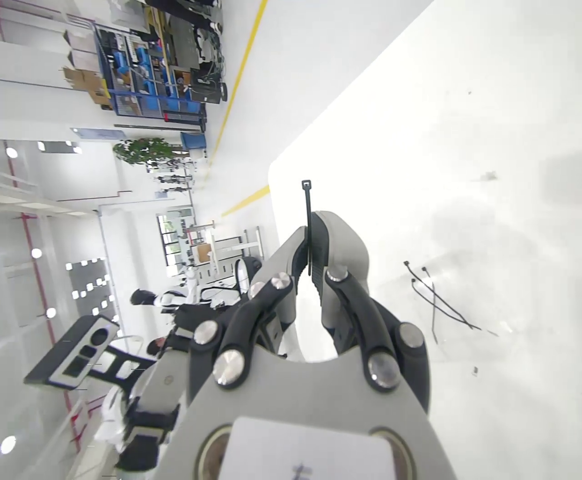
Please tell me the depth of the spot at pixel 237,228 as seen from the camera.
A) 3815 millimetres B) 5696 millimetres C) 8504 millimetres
A
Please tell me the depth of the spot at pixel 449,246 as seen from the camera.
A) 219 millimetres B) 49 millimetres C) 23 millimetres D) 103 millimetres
A
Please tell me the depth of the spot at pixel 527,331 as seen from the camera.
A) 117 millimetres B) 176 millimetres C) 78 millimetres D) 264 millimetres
B
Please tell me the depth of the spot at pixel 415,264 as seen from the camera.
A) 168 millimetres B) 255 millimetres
B
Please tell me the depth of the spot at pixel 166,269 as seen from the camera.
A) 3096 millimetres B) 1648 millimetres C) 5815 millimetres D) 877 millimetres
C
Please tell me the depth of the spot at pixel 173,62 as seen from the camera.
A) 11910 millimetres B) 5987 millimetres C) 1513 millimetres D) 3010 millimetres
D
